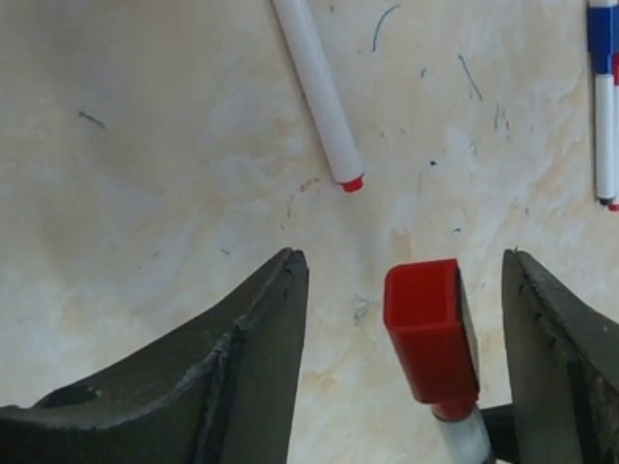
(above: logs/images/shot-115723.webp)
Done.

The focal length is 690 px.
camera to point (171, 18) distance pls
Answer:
Somewhere near 18.0 cm.
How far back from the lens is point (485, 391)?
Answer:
Roughly 31.5 cm from the viewpoint.
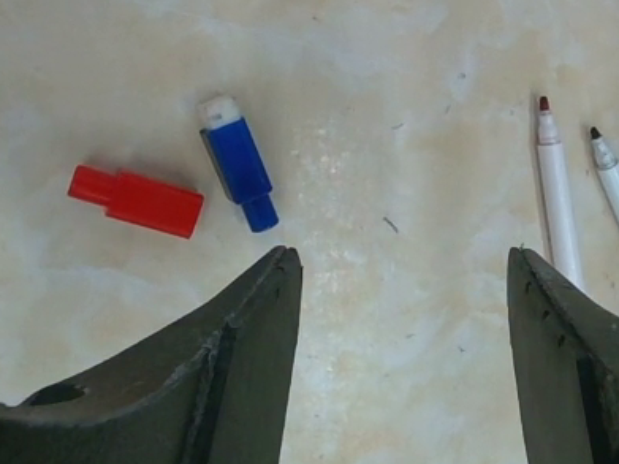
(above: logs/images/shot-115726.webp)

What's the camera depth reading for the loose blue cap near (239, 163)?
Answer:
19.7 cm from the camera.
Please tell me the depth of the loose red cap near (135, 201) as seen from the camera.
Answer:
The depth is 19.3 cm.
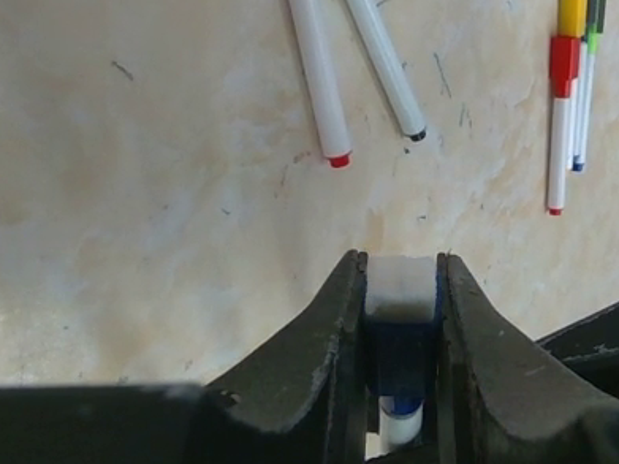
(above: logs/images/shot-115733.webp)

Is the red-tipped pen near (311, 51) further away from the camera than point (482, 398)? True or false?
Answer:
true
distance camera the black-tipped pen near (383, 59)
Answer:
Close to 24.8 cm.
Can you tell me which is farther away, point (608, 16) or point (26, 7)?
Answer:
Point (608, 16) is deeper.
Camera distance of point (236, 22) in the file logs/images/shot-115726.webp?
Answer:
Point (236, 22) in the file logs/images/shot-115726.webp sits about 20.1 cm away.
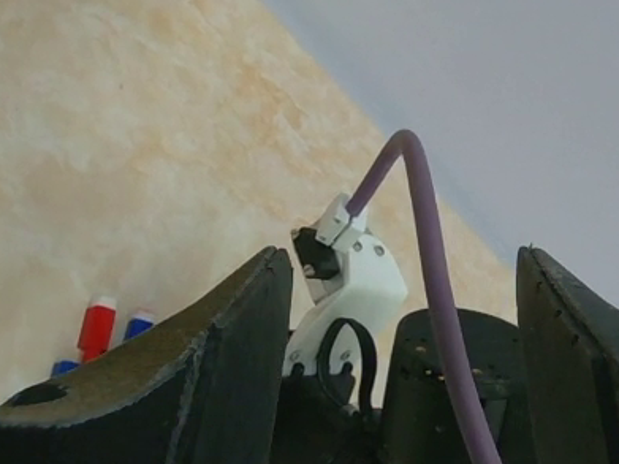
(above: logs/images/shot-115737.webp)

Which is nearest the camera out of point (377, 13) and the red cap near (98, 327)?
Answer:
It's the red cap near (98, 327).
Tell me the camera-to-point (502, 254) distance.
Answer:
Its depth is about 83.6 cm.
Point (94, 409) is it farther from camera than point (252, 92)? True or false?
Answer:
false
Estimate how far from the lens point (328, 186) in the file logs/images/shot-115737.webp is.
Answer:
Maybe 61.5 cm.
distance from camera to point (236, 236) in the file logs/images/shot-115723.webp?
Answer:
20.8 cm or so.
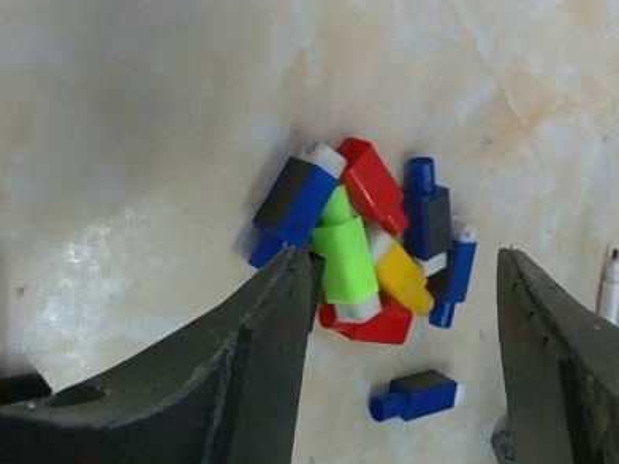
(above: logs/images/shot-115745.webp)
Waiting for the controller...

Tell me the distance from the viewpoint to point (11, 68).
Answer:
The camera is 15.3 cm from point (11, 68).
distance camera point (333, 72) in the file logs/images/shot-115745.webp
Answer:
Somewhere near 20.2 cm.
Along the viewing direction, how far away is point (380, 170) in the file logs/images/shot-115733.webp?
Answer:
26.9 cm from the camera.
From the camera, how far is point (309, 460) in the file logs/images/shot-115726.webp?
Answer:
Around 23.4 cm.
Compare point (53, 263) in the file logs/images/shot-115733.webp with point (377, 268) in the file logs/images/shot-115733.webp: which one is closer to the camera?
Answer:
Point (377, 268) in the file logs/images/shot-115733.webp is the nearer one.
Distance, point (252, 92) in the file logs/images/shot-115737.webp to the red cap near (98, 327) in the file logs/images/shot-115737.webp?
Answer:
Roughly 24.9 cm.
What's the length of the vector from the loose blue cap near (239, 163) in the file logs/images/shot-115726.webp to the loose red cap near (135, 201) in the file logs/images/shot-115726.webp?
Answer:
About 3.0 cm.
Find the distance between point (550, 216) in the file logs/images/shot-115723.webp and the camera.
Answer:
About 32.6 cm.
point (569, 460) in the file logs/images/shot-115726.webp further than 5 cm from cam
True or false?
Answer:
true
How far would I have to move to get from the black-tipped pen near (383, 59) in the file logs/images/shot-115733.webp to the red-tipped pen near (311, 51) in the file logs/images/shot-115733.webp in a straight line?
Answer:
It's about 3.8 cm.
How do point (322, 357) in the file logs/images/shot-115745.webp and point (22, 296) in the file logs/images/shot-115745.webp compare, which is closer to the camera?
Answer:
point (22, 296) in the file logs/images/shot-115745.webp
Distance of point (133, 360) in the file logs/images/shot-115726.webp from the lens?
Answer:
Depth: 9.1 cm.
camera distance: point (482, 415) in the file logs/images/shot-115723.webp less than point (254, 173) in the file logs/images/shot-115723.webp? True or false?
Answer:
true
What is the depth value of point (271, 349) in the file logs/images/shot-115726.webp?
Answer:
Its depth is about 11.8 cm.
